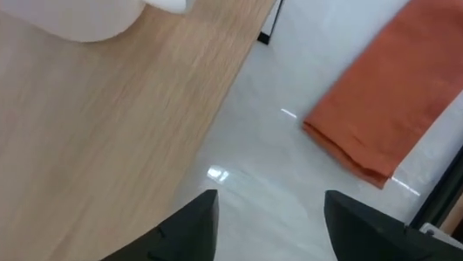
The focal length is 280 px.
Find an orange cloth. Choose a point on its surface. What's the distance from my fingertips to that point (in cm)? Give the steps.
Where the fingertips would meet: at (280, 204), depth ≈ 10.9 cm
Orange cloth: at (402, 89), depth ≈ 32.9 cm
Forward = object depth - fingertip depth = 32.9 - 10.9 = 22.0 cm
Right of the fingertips ≈ 16.5 cm
Down from the fingertips ≈ -9.6 cm
Straight-line distance = sqrt(forward^2 + right^2 + down^2) = sqrt(22.0^2 + 16.5^2 + (-9.6)^2) = 29.1 cm
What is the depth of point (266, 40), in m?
0.332
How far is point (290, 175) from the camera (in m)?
0.349
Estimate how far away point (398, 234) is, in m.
0.071
